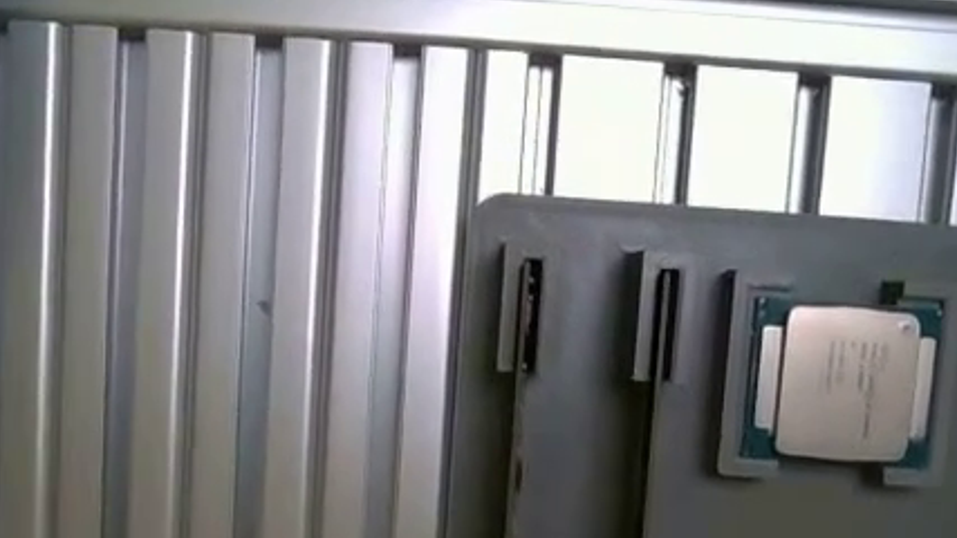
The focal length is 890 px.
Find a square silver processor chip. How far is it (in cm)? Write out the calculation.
Position in the image: (848, 359)
Edges: (840, 461), (856, 307)
Apparent size = √((856 - 840)² + (461 - 307)²) = 155 px
True size ≈ 4.3 cm
Depth = focal length × true size / apparent size = 890 × 4.3 / 155 = 24.7 cm
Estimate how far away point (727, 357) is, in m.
0.248
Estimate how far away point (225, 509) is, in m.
0.267
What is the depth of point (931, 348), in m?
0.244
